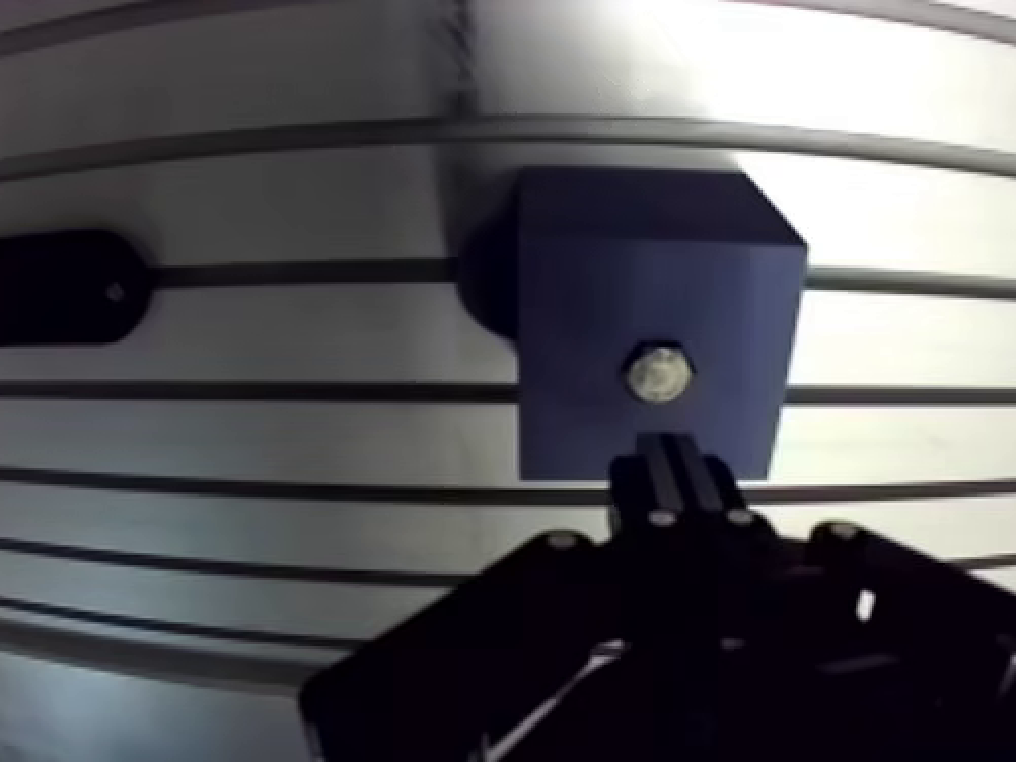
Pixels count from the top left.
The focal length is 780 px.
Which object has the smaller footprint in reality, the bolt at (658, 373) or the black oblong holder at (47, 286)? The bolt.
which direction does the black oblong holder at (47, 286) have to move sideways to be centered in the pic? Right.
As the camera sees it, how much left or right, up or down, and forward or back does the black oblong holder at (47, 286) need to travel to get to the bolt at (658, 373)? Right 0.219 m; down 0.036 m; back 0.053 m.
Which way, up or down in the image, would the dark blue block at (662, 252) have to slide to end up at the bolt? Down.
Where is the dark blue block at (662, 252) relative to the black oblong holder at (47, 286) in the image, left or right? Right.
